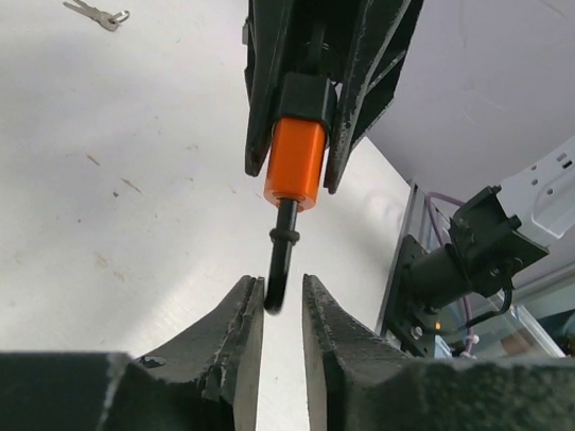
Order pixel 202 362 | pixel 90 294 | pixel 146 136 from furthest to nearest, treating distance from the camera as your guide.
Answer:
pixel 146 136, pixel 90 294, pixel 202 362

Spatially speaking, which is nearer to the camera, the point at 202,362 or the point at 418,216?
the point at 202,362

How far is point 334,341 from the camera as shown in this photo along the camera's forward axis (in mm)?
85

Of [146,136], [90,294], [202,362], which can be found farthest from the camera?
[146,136]

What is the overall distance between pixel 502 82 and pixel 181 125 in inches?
20.77

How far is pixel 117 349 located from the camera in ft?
0.704

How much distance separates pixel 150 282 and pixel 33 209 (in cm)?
7.6

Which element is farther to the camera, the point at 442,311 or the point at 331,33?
the point at 442,311

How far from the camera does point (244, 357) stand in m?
0.078

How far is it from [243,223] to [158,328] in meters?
0.130

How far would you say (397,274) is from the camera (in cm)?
48.2

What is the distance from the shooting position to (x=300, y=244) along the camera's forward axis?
1.268 feet

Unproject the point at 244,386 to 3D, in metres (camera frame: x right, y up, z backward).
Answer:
(-0.008, -0.032, -0.076)

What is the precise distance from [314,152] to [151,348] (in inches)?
6.00

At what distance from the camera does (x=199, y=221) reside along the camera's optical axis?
1.021ft

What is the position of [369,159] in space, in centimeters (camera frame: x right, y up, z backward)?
(12.7, 8.5, -64.8)

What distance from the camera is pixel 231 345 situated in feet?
0.271

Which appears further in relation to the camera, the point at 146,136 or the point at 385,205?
the point at 385,205

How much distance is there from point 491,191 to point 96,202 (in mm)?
383

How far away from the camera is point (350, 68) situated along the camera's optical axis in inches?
5.96

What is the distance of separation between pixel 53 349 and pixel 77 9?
0.969 feet

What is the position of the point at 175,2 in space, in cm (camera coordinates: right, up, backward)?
(-13.1, 24.8, -49.1)

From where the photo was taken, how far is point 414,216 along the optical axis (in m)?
0.654
